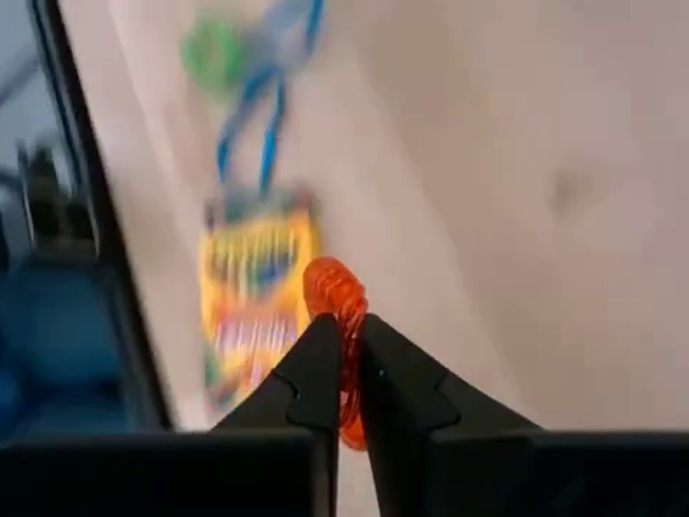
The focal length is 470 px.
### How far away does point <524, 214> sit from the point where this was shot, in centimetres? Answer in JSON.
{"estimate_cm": 21}

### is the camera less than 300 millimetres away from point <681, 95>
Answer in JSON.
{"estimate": true}

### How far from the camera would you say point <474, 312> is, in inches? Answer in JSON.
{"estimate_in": 8}

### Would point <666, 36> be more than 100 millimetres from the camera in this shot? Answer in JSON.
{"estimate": true}

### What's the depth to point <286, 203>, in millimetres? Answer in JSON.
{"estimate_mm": 254}

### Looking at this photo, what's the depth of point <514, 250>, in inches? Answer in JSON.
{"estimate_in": 8}

